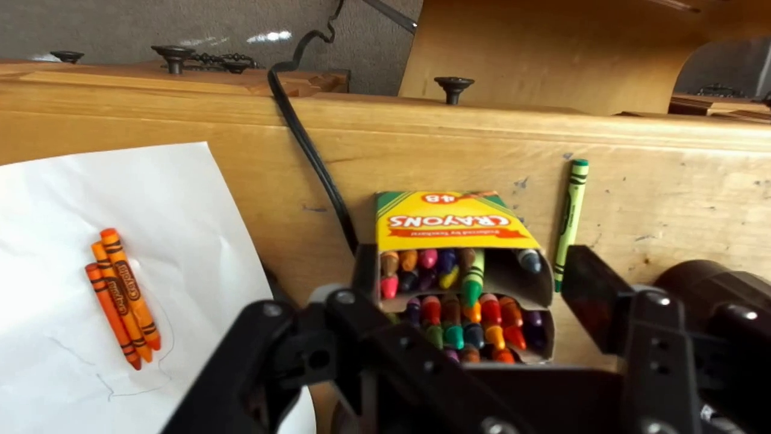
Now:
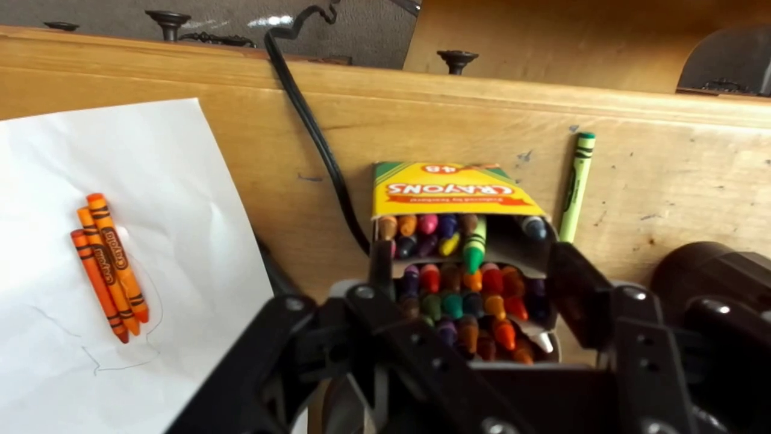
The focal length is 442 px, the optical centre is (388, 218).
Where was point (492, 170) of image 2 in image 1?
[490, 198]
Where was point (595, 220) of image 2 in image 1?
[591, 242]
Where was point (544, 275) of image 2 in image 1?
[541, 306]
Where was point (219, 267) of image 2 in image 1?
[228, 296]
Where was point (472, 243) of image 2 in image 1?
[471, 276]
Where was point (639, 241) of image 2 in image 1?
[635, 261]
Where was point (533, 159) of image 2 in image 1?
[530, 185]
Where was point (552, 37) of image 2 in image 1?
[546, 52]
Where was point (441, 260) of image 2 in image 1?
[442, 292]
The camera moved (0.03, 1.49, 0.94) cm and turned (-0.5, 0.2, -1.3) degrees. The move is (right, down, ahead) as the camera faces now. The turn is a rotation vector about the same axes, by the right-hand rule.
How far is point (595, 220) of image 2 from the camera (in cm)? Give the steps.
In image 1: (591, 242)
Lens distortion: small
Corrected for the turn = (591, 242) rotated by (0.5, -0.2, 1.3) degrees = (588, 243)
Shift in y = 243 - 220 = 23 px
Pixels from centre = 243 - 218 = 25 px
Depth = (focal length * move down - pixels from centre * move ahead) / shift = (442 * 1.49 - 25 * 0.94) / 23 = (658.58 - 23.5) / 23 = 635.08 / 23 = 27.6 cm
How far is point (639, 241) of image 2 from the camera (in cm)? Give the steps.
In image 1: (635, 261)
Lens distortion: small
Corrected for the turn = (635, 261) rotated by (0.5, -0.2, 1.3) degrees = (632, 263)
Shift in y = 263 - 241 = 22 px
Pixels from centre = 263 - 218 = 45 px
Depth = (focal length * move down - pixels from centre * move ahead) / shift = (442 * 1.49 - 45 * 0.94) / 22 = (658.58 - 42.3) / 22 = 616.28 / 22 = 28.0 cm
